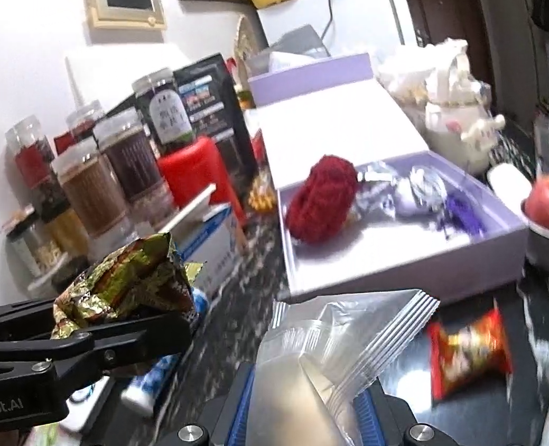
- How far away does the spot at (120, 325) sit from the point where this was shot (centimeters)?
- 11.8 centimeters
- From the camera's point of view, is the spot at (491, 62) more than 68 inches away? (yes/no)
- yes
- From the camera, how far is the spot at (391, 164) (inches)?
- 16.7 inches
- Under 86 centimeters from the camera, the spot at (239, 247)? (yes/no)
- yes
